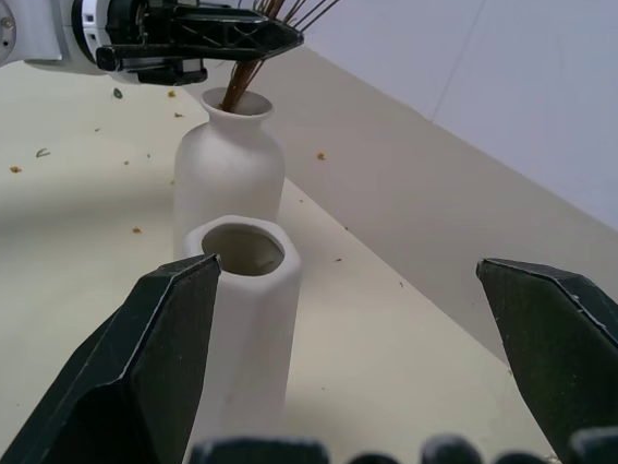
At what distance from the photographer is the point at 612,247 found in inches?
21.85

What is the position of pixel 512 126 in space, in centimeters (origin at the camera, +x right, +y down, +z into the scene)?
(29.3, -15.2, 60.6)

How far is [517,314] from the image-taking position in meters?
0.087

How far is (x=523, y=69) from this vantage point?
1.891 feet

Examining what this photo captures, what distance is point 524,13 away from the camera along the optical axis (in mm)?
557

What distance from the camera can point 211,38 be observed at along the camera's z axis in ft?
0.780

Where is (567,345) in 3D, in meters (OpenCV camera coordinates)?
(0.044, 0.019, 0.071)

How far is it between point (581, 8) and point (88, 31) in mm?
557

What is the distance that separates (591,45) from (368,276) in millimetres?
417

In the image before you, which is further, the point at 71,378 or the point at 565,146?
the point at 565,146

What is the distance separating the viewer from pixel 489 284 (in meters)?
0.099

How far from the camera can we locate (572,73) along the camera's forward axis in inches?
21.12

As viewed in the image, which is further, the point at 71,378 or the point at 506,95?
the point at 506,95

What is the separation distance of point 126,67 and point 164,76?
0.022m

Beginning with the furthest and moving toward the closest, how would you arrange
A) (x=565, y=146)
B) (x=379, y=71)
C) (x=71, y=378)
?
(x=379, y=71) → (x=565, y=146) → (x=71, y=378)

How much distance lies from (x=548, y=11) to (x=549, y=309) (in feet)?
1.999

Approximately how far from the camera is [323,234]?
1.409ft
